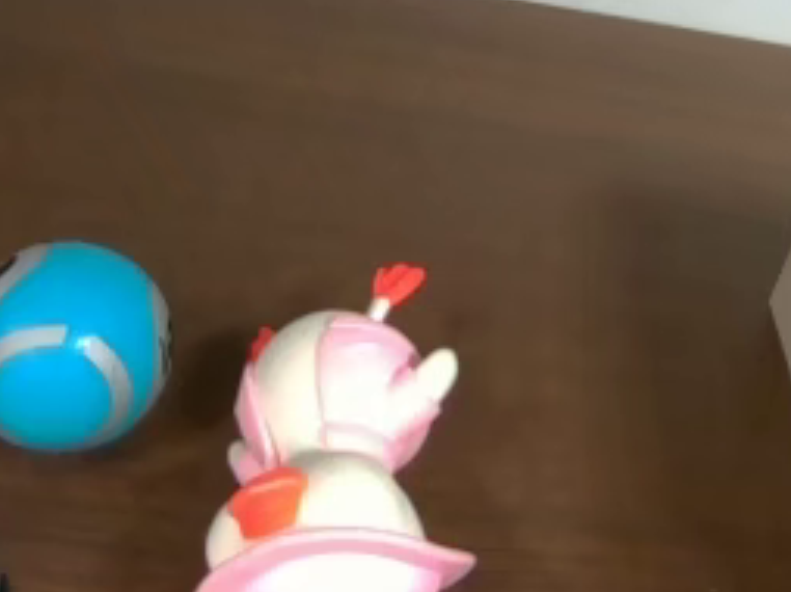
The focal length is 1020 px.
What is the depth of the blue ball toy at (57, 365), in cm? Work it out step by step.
Real size ≈ 5.5 cm
Endpoints: (57, 244), (57, 450)
Apparent size = 450 - 244 = 206 px
Depth = focal length × real size / apparent size = 1020 × 5.5 / 206 = 27.2 cm
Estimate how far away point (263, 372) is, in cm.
28.2
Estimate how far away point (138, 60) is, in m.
0.493
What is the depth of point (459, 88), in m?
0.519
